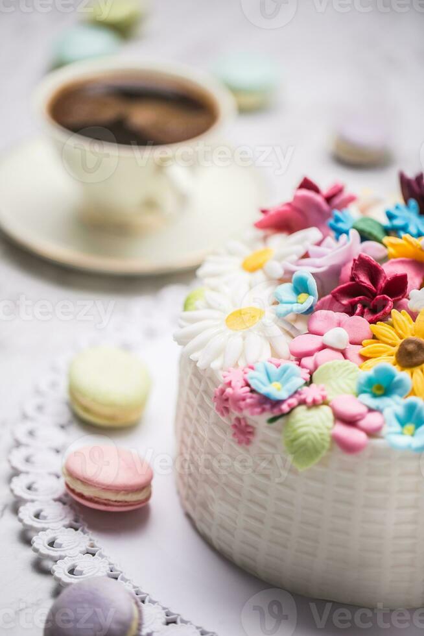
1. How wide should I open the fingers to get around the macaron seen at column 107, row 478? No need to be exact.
roughly 37 millimeters
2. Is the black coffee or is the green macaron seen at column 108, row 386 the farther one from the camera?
the black coffee
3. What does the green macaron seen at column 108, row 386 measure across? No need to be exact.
roughly 39 millimeters
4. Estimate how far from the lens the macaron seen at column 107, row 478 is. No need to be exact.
roughly 509 millimeters
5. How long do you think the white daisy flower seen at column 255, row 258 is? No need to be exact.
roughly 55 millimeters
